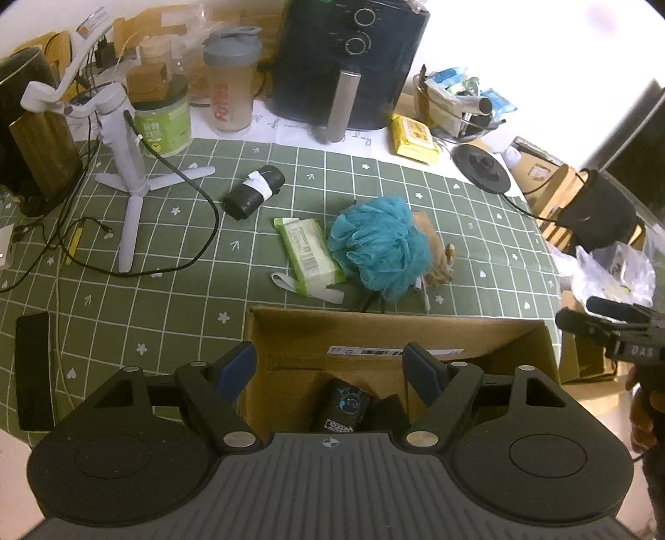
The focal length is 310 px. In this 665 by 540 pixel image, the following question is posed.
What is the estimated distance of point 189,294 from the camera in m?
0.35

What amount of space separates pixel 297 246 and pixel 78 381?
33.5 centimetres

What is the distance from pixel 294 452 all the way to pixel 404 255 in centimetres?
30.8

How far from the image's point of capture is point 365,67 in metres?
0.43

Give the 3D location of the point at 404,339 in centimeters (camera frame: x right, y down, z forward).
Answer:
(5.9, 4.9, 23.8)

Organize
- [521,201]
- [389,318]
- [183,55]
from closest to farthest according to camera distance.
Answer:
[389,318], [183,55], [521,201]

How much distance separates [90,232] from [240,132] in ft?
1.03

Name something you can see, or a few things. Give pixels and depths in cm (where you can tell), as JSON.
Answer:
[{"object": "green wipes pack", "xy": [309, 254], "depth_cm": 38.8}, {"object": "cardboard box", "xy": [395, 332], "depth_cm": 22.6}, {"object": "white band", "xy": [259, 185]}, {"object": "white tripod stand", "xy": [124, 178], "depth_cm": 33.2}, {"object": "green checked tablecloth", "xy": [166, 290], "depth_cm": 34.6}, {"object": "dark packet", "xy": [344, 408], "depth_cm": 29.9}]

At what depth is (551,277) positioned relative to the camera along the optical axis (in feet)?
1.70

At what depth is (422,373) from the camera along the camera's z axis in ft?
0.37

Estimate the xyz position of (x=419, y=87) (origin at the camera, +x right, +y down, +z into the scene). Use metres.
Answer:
(0.189, -0.400, 0.540)

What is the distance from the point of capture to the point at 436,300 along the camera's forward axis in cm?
42.7

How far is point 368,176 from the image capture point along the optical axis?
515 millimetres

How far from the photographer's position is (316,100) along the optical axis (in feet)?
1.61

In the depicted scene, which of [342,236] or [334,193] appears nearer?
[342,236]

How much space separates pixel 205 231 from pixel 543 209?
715 mm

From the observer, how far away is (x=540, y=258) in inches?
20.99
